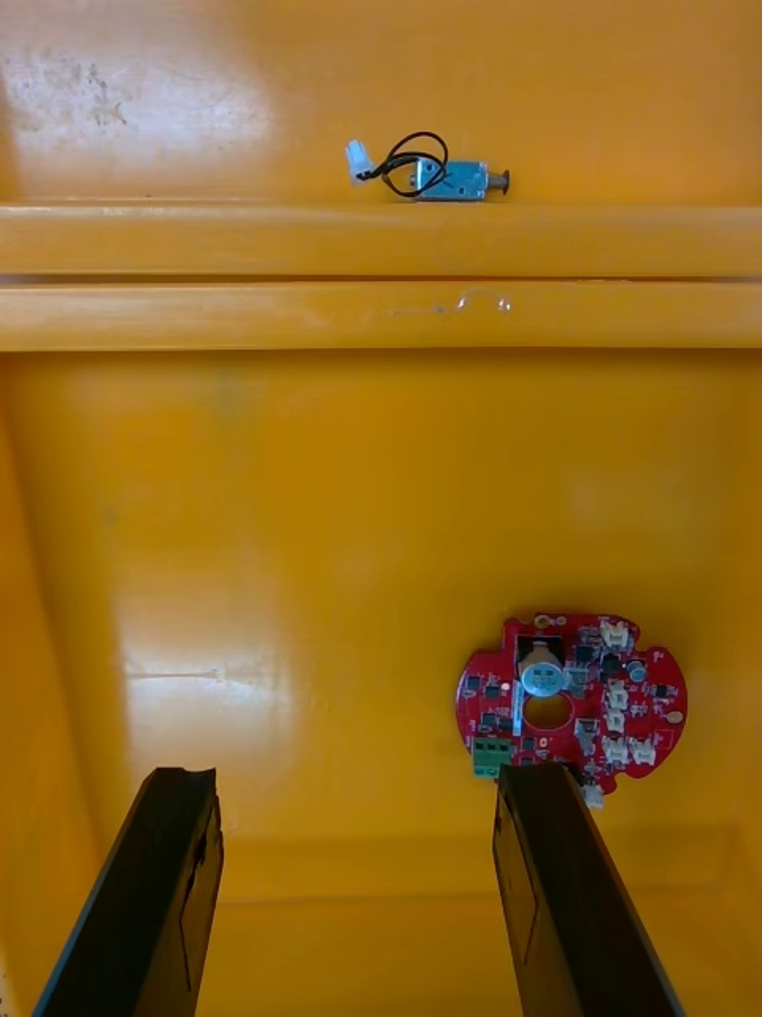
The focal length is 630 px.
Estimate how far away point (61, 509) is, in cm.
22.4
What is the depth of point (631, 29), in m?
0.18
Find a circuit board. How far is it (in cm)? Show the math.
Pixel: (577, 709)
Edge pixels: (462, 673), (681, 732)
Apparent size = sqrt((681 - 462)^2 + (732 - 673)^2) = 227 px
True size ≈ 9.0 cm
Depth = focal length * true size / apparent size = 630 * 9.0 / 227 = 25.0 cm
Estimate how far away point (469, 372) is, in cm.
21.0
